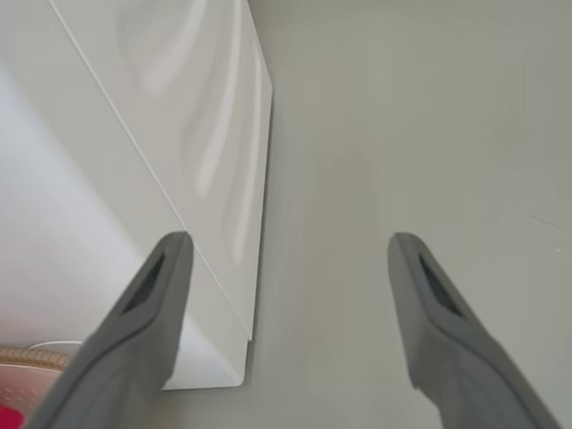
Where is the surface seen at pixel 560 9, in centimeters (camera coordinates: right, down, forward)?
(41.4, -31.0, 75.2)

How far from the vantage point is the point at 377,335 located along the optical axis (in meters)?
0.470

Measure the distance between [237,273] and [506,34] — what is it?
565 mm

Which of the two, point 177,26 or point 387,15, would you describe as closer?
point 177,26

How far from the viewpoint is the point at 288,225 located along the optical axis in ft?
1.922

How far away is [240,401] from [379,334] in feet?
0.467

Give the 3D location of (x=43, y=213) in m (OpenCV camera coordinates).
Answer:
(-0.125, -0.001, 0.254)

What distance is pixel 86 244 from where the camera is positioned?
274 millimetres

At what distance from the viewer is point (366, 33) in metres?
0.829

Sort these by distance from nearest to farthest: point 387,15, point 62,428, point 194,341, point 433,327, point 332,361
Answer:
point 62,428
point 433,327
point 194,341
point 332,361
point 387,15

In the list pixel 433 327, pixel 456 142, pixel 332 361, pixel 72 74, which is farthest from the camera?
pixel 456 142

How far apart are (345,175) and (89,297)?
37.7 cm

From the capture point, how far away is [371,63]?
0.766 m

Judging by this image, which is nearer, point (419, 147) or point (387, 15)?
point (419, 147)

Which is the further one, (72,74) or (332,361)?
(332,361)

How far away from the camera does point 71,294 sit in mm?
316

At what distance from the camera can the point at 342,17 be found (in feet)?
2.892

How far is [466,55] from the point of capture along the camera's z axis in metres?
0.726

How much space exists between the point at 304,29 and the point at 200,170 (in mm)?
576

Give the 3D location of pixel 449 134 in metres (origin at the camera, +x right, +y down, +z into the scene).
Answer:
(0.204, -0.101, 0.626)

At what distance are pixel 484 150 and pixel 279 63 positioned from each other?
378mm

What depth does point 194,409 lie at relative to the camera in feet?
1.514

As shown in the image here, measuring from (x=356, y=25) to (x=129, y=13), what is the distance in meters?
0.621
